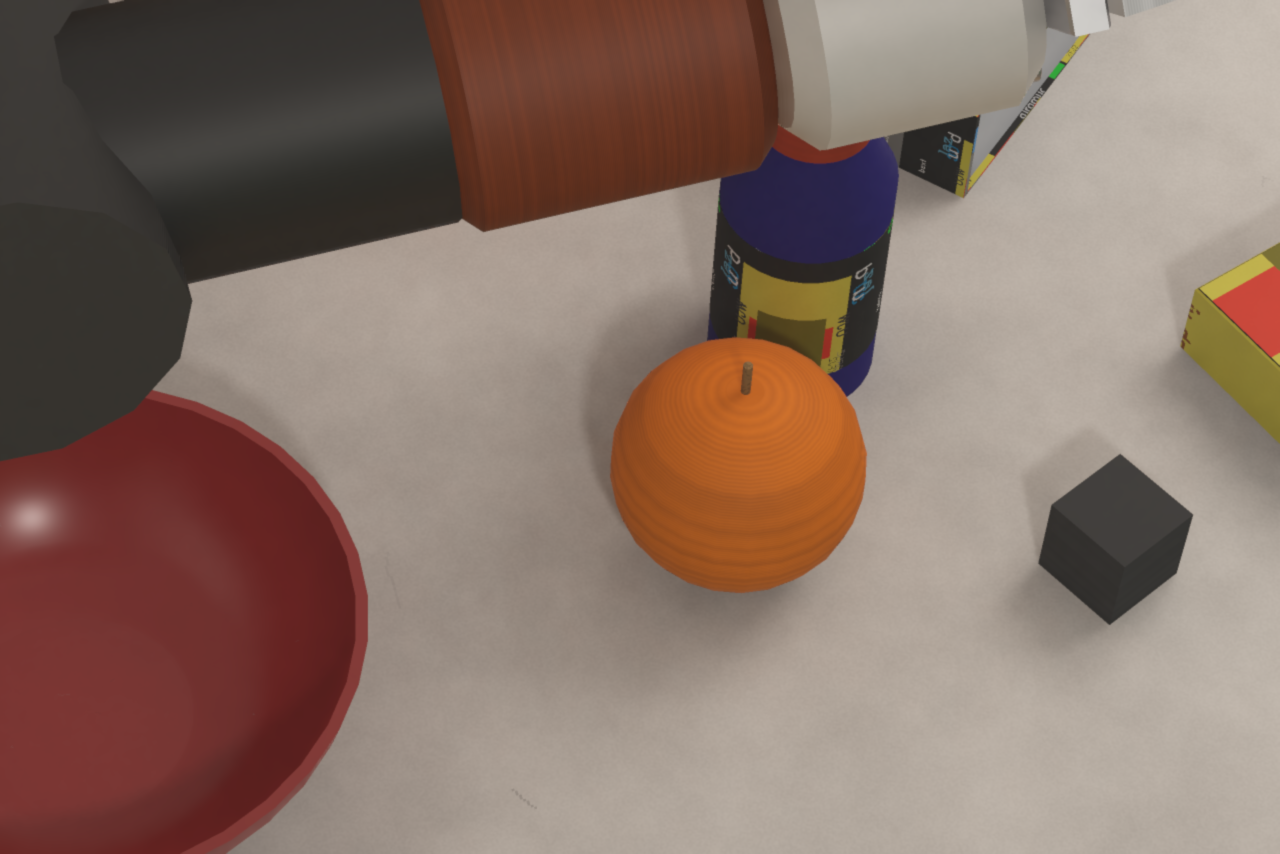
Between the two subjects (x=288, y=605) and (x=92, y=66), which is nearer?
(x=92, y=66)

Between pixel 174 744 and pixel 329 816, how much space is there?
43 mm

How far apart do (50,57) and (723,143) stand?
98mm

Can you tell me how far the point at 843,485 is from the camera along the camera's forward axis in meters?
0.83

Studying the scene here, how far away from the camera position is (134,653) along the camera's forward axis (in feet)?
2.73

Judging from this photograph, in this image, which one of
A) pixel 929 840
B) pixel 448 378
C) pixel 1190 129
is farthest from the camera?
pixel 1190 129

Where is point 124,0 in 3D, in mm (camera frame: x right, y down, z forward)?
(-75, -62, 480)

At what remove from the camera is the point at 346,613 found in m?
0.80

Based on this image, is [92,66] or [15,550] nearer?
[92,66]

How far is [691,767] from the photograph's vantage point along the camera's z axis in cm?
82.4

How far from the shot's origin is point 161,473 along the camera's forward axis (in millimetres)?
843

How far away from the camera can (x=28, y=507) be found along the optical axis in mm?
844

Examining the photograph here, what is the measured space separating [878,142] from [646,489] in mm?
108

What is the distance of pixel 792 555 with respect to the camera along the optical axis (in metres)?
0.82

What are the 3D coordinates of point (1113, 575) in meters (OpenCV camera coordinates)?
(0.121, 0.038, 0.841)

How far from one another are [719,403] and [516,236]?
0.13 metres

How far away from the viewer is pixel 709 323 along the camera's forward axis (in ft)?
2.95

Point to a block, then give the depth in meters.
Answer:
[1114,538], 0.840 meters
